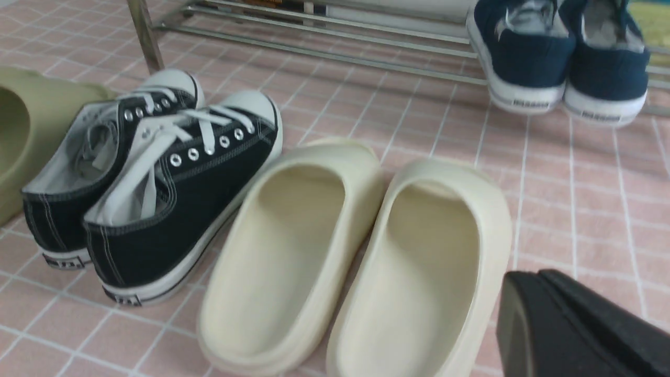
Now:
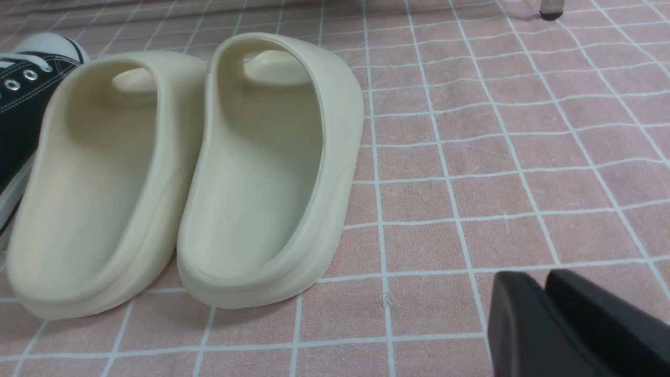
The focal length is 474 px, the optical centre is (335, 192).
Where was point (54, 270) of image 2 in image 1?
[232, 327]
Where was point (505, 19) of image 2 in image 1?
[668, 183]
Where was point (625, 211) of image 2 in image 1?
out of view
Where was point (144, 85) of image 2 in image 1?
[326, 169]
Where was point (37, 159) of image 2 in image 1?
[235, 224]
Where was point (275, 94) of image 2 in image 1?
[433, 209]
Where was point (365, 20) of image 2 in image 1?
[526, 141]
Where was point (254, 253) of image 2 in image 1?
[392, 372]
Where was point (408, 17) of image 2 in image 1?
[570, 149]
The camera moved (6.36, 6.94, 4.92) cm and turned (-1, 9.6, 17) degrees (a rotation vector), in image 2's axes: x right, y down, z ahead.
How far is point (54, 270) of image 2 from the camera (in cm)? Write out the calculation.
Same point in image 1: (232, 327)
Lens distortion: small
With the camera's turn undone = (232, 327) rotated by (1, -9.6, -17) degrees = (193, 361)
Parallax in x = 193 − 54 = 139 px
Pixels from centre = 193 − 335 = -142 px
Depth = (focal length × move right − pixels from centre × move ahead) ÷ parallax = (474 × 6.36 − (-142) × 4.92) ÷ 139 = (3014.64 − (-698.64)) ÷ 139 = 3713.28 ÷ 139 = 26.7 cm
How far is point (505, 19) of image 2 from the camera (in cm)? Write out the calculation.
Same point in image 1: (668, 183)
Lens distortion: small
With the camera's turn undone = (668, 183) rotated by (1, -9.6, -17) degrees = (546, 99)
Parallax in y = 99 − 19 = 80 px
Pixels from centre = 99 − 192 = -93 px
Depth = (focal length × move down − pixels from centre × move ahead) ÷ parallax = (474 × 6.94 − (-93) × 4.92) ÷ 80 = (3289.56 − (-457.56)) ÷ 80 = 3747.12 ÷ 80 = 46.8 cm
